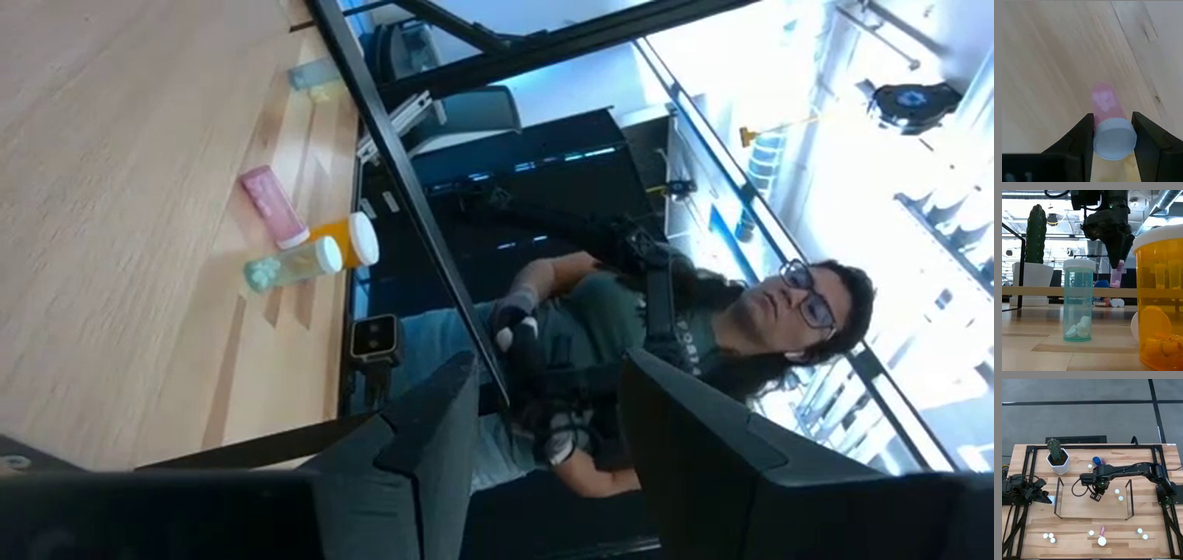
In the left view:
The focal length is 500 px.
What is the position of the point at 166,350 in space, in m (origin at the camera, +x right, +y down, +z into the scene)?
(-0.179, 0.034, 0.267)

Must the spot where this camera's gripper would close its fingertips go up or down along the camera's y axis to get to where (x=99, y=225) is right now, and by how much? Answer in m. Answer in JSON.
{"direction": "up", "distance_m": 0.048}

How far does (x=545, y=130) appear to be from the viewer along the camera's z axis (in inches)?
131.05

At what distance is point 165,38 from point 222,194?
106 mm

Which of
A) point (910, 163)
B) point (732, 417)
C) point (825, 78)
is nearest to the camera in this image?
point (732, 417)

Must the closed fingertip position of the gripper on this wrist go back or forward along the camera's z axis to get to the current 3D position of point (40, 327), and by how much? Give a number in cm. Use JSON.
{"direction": "forward", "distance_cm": 9.5}

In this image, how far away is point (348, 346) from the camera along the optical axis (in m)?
0.485

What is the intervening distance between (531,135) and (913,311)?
7.477 ft

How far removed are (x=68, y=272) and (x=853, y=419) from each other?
10.515ft

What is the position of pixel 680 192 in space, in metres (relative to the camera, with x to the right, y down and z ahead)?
(1.280, -0.668, 3.624)

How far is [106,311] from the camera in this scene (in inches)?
9.29

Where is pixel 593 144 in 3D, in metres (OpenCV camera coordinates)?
(0.588, -0.899, 3.212)

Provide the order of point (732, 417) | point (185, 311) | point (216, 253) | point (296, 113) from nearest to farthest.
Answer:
point (732, 417) < point (185, 311) < point (216, 253) < point (296, 113)

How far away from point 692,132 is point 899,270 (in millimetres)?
1578

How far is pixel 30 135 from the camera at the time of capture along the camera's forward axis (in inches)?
8.72

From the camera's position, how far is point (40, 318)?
0.674 ft

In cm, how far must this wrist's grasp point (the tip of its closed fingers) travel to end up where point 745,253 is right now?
358.5

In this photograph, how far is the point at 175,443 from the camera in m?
0.256

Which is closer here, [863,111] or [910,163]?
[910,163]

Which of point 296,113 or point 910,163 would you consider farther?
point 910,163

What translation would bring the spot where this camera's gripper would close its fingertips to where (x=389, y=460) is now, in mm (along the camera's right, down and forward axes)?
(-24, 2, -49)

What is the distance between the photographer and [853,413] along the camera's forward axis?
259.9cm

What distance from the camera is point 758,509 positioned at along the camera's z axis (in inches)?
2.24

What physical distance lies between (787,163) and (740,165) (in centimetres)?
34.0

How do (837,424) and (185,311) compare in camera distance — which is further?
(837,424)

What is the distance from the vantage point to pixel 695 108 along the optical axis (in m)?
3.415

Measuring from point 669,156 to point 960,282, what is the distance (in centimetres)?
191.9
